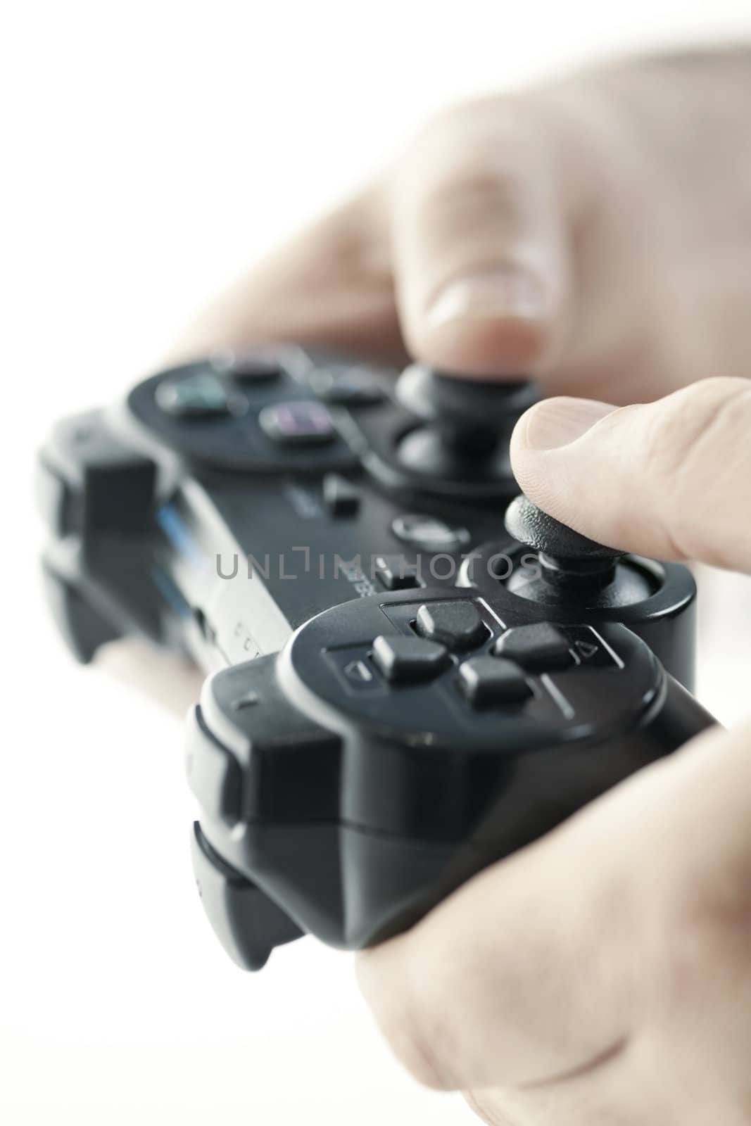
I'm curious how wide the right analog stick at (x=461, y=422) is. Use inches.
0.8 inches

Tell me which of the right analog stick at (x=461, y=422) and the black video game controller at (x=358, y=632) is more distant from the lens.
The right analog stick

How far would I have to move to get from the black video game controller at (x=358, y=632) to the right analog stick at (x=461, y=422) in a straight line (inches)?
3.7 inches

